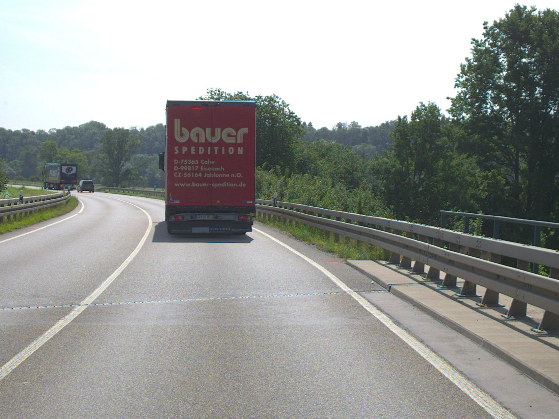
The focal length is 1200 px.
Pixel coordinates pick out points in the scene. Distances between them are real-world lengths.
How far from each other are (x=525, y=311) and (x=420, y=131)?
216 feet

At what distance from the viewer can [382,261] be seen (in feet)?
76.3

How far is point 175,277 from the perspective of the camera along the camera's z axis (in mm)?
19561

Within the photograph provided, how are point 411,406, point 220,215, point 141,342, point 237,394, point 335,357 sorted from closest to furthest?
point 411,406 → point 237,394 → point 335,357 → point 141,342 → point 220,215

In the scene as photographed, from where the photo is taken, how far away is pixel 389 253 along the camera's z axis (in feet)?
78.0

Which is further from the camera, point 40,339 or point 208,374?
point 40,339

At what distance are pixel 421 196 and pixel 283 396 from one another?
68799mm

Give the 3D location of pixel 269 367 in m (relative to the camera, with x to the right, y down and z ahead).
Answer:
(-0.08, 1.34, 10.22)

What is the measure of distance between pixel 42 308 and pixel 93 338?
9.84 ft

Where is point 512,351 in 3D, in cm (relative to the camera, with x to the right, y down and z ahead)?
(209, 126, 1076)

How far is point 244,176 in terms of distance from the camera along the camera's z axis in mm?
33487

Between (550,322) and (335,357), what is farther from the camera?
(550,322)

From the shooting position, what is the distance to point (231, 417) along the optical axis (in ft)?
26.2

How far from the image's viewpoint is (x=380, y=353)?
36.0ft

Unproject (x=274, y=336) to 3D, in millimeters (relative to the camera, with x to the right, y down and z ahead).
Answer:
(-55, 1296, 12310)

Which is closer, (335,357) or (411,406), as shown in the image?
(411,406)

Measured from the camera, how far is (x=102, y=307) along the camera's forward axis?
1506 cm

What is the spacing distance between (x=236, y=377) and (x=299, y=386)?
0.68 metres

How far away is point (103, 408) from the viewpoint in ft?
27.1

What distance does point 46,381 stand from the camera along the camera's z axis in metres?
9.32

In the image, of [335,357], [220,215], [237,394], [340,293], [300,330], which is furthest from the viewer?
[220,215]

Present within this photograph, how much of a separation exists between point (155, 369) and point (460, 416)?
299 centimetres

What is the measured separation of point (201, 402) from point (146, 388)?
71 cm
